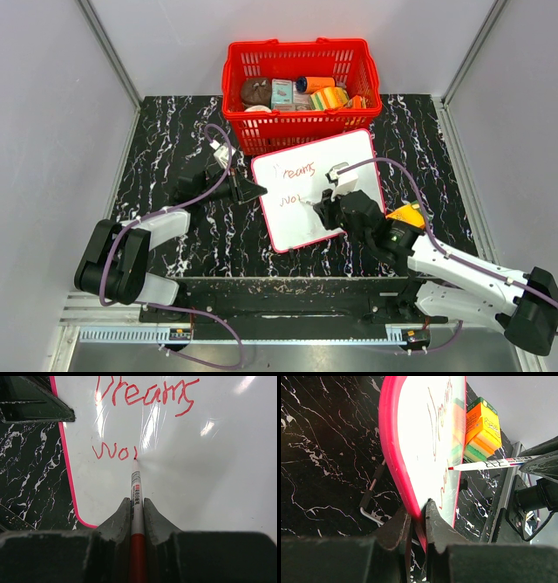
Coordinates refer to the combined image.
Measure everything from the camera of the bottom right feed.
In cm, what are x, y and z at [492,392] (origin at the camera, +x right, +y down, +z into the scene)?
(25.4, -30.3, 68.4)

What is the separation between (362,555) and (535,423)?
2.620ft

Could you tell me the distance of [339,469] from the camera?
0.863 feet

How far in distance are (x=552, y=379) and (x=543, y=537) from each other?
18.89 inches

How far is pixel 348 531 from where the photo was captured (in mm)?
241

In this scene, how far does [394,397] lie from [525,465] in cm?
19.8

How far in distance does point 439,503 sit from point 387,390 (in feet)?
0.427

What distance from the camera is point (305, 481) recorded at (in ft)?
0.759

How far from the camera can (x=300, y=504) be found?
219 mm

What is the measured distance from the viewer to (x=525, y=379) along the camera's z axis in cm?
62.1

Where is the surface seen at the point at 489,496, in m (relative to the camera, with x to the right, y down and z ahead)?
(0.171, 0.042, 0.477)

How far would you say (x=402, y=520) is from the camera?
0.341ft

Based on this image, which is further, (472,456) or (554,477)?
(472,456)

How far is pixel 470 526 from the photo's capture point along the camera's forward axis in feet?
1.282

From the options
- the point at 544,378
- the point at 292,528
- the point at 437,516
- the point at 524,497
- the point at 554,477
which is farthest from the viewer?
the point at 544,378

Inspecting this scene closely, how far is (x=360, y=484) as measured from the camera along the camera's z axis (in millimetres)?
274

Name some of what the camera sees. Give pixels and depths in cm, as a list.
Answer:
- whiteboard (424,433): 12.4 cm
- small metal hex key (371,517): 26.5 cm

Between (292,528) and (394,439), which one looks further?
(292,528)
